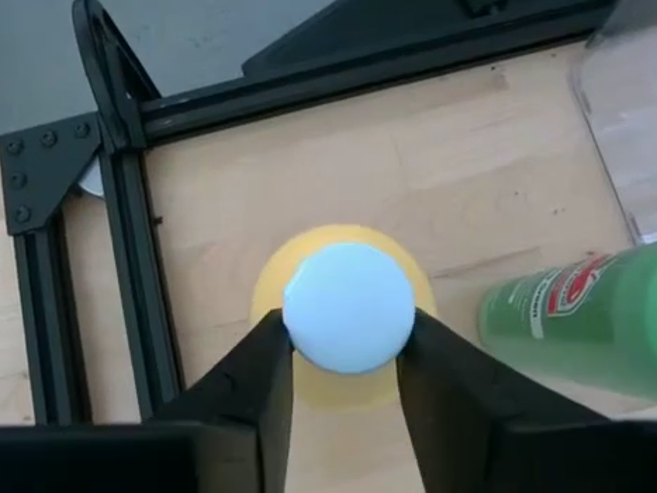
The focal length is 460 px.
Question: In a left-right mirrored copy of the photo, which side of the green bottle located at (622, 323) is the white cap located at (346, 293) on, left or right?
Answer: right

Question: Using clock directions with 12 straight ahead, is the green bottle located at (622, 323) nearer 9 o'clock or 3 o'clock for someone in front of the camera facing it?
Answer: 9 o'clock

